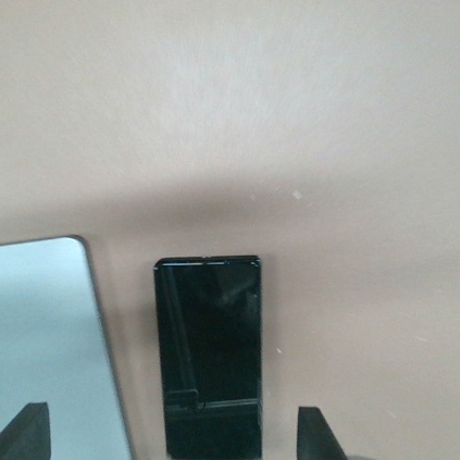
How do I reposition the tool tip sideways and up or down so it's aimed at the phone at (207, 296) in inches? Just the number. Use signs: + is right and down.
[0.5, -0.9]
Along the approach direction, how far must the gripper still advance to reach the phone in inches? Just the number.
4.7
